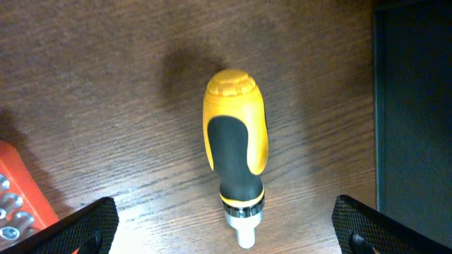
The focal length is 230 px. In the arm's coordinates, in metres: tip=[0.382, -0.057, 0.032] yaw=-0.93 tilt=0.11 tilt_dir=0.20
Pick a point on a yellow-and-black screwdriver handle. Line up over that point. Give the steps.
Yellow-and-black screwdriver handle: pixel (234, 125)
Going straight down, the gripper lands at: (223, 184)
Offset right in the image ≈ 0.005 m
Offset up in the image ≈ 0.033 m
Image right, in the arm's axes = (cos(yaw), sin(yaw)) = (cos(-0.93), sin(-0.93)) = (0.598, -0.802)
Image up, in the arm's axes = (-sin(yaw), cos(yaw)) = (0.802, 0.598)
Move = offset right × image right + offset up × image up = 0.005 × (0.598, -0.802) + 0.033 × (0.802, 0.598) = (0.029, 0.016) m
New position = tip + move = (0.382, -0.057) + (0.029, 0.016) = (0.411, -0.041) m
Distance to move = √(0.029² + 0.016²) = 0.033 m
Already lined up (within 0.02 m)? 0.033 ≥ 0.02, so no
